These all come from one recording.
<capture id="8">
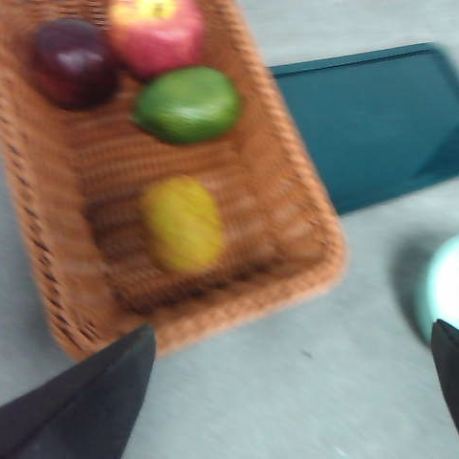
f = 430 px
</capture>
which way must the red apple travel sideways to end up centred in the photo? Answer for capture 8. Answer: Right.
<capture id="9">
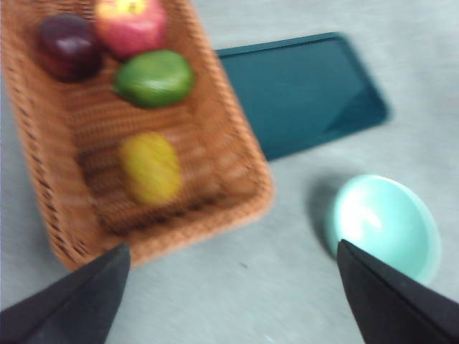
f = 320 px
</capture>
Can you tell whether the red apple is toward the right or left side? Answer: Left.
